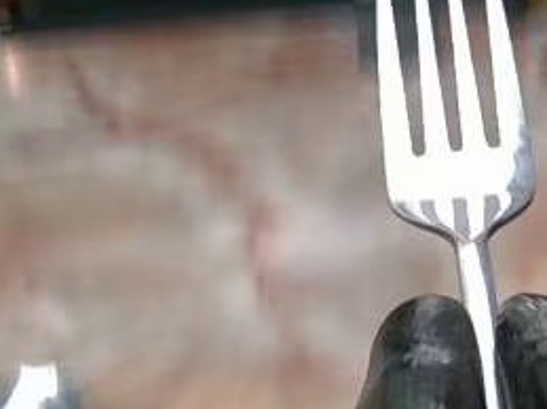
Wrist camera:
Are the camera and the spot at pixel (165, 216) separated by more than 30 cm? Yes.
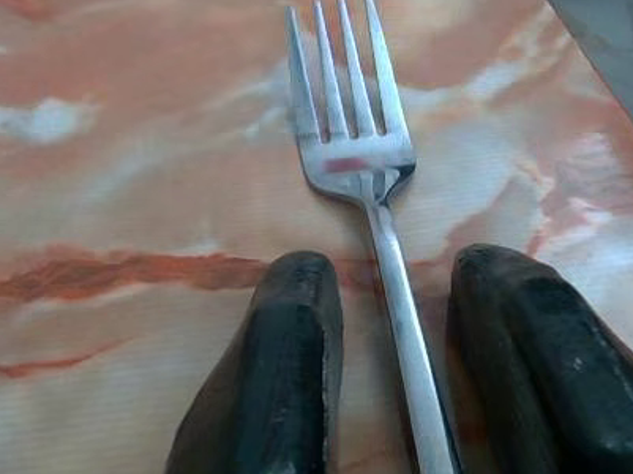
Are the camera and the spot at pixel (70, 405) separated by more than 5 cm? Yes.
